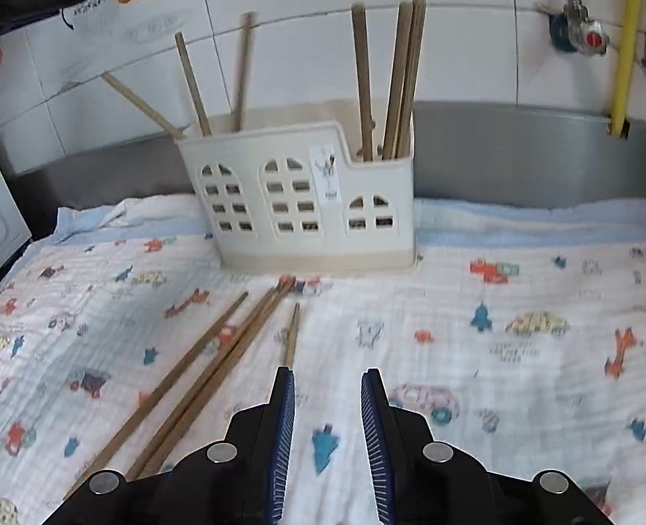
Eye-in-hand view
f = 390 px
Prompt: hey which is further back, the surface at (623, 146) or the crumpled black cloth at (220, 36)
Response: not visible

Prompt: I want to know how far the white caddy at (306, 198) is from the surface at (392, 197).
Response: 6.8 cm

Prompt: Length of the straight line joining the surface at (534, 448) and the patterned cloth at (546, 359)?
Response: 7.2 cm

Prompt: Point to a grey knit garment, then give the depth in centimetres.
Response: not in this picture

